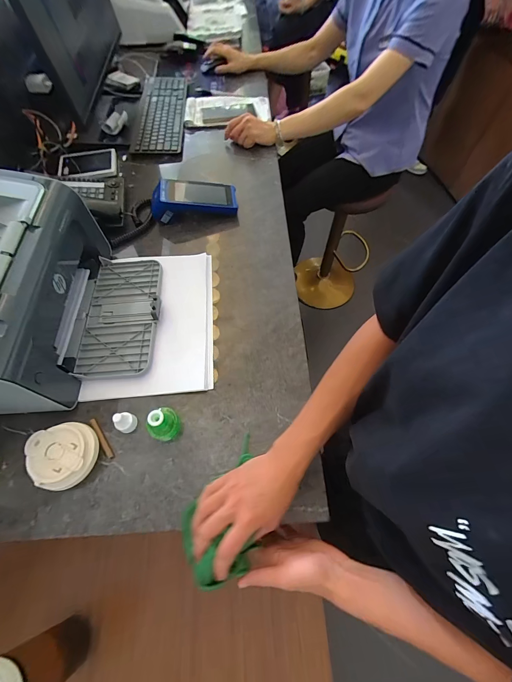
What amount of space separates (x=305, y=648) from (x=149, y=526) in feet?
1.347

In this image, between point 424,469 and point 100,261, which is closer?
point 424,469

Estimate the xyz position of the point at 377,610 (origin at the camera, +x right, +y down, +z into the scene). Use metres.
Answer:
(0.126, 0.278, 0.301)

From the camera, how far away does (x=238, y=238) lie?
62.8 centimetres

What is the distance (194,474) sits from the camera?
1.368 ft

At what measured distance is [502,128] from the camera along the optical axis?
1454 millimetres

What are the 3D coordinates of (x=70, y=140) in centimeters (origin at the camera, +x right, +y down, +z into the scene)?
(-49.2, -53.2, 77.6)

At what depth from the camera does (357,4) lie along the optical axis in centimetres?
77.8

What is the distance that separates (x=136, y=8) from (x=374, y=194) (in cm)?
101.3

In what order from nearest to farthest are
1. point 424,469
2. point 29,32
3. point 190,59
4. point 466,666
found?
1. point 424,469
2. point 466,666
3. point 29,32
4. point 190,59

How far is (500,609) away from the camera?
17.4 cm

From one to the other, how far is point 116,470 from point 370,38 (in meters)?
1.151

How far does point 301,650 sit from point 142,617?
11.33 inches

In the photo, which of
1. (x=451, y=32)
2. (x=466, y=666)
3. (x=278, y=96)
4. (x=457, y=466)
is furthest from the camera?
(x=278, y=96)

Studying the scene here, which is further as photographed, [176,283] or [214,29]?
[214,29]

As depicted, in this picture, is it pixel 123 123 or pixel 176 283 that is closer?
pixel 176 283

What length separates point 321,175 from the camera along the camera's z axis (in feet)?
3.343

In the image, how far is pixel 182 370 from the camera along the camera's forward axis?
0.479 metres

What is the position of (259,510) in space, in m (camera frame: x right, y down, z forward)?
(0.004, 0.200, 0.345)

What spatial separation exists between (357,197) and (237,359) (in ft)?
2.924

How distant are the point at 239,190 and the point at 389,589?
76.1cm

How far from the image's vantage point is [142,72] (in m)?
0.905

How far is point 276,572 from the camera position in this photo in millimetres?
338
